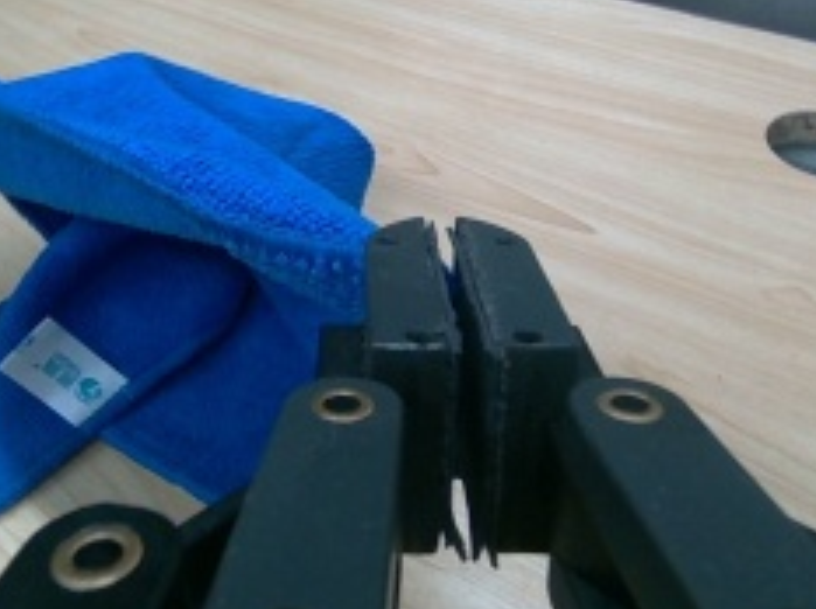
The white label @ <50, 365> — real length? 34 mm
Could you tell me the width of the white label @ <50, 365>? 20 mm
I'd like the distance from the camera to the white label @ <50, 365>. 245 mm
